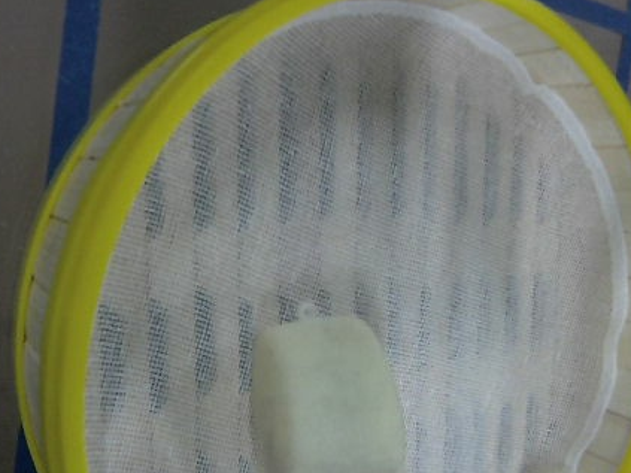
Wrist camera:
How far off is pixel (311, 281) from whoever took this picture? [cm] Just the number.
21.9
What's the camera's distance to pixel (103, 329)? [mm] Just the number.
184
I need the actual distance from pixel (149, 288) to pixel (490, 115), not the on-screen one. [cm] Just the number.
13.2
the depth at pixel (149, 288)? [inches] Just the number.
7.5
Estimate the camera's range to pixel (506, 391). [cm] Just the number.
26.7
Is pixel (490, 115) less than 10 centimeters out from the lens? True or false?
false
